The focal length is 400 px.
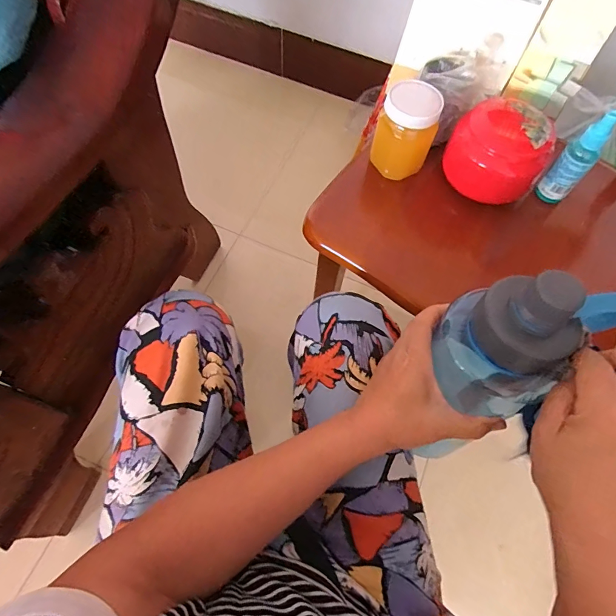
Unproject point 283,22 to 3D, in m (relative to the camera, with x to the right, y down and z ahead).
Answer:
(-0.072, -0.841, 1.166)

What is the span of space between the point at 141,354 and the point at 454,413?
0.309m

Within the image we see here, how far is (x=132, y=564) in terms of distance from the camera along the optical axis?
0.948ft

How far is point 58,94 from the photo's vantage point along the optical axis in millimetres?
431

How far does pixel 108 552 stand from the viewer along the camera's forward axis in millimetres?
293

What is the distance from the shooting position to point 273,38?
3.953ft

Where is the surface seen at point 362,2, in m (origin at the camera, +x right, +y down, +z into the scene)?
(0.156, -0.878, 1.135)

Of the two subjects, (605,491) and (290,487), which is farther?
(290,487)

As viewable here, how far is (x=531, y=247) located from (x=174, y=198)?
600mm

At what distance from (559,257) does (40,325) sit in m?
0.692

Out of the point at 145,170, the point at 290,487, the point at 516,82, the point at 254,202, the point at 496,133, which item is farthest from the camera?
the point at 254,202

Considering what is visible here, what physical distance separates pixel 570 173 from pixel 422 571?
509 mm

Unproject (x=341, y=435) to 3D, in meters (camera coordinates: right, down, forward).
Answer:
(0.029, 0.111, 0.346)

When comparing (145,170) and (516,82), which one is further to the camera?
(145,170)

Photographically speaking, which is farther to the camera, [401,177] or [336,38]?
[336,38]

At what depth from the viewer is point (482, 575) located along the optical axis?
743 mm

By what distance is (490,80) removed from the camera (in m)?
0.552

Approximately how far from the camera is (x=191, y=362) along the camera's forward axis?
1.347 ft

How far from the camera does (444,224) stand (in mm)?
547

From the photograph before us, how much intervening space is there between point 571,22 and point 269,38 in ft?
3.130

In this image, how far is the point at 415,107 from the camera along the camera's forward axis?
1.616 ft

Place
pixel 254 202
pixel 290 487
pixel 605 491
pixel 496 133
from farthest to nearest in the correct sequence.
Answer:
1. pixel 254 202
2. pixel 496 133
3. pixel 290 487
4. pixel 605 491

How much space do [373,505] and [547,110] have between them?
577 mm
